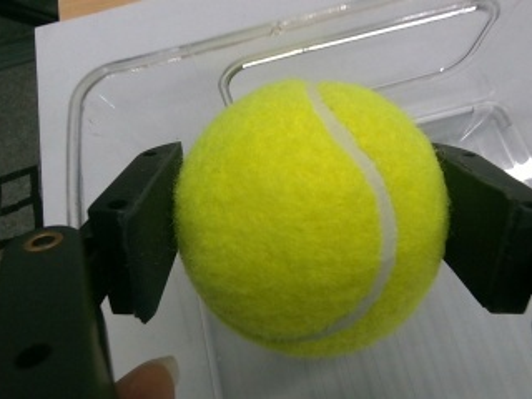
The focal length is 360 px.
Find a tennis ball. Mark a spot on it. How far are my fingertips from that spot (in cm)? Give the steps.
Where the fingertips would meet: at (296, 184), depth ≈ 10.8 cm
Tennis ball: at (311, 193), depth ≈ 7.4 cm
Ahead = object depth - fingertip depth = 7.4 - 10.8 = -3.4 cm
Right of the fingertips ≈ 0.2 cm
Down from the fingertips ≈ 0.3 cm
Distance = √(ahead² + right² + down²) = √((-3.4)² + 0.2² + 0.3²) = 3.4 cm
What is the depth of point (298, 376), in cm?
13.3
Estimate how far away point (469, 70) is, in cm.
16.8
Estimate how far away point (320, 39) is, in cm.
18.0
